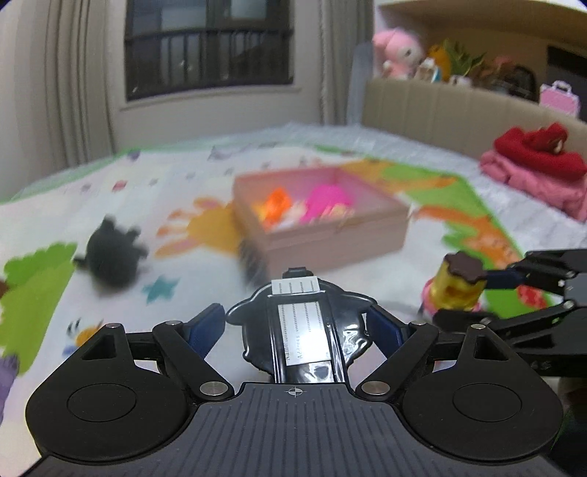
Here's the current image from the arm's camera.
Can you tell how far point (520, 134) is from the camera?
66.2 centimetres
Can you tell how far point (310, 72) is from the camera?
207.3 centimetres
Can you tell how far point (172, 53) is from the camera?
157.9 centimetres
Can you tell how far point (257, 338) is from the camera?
13.1 centimetres
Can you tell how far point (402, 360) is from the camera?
7.1 centimetres
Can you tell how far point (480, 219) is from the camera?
45.0 centimetres
